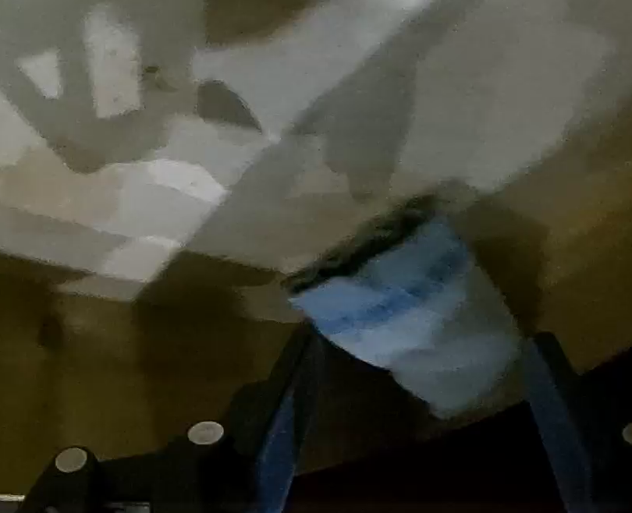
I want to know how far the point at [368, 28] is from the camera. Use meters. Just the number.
0.095
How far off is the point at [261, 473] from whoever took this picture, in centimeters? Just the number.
8.0
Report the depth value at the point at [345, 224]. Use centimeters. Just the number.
15.8
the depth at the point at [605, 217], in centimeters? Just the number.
17.5
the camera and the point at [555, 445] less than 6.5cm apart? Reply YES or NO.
NO
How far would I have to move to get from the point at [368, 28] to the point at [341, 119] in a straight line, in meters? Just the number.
0.027
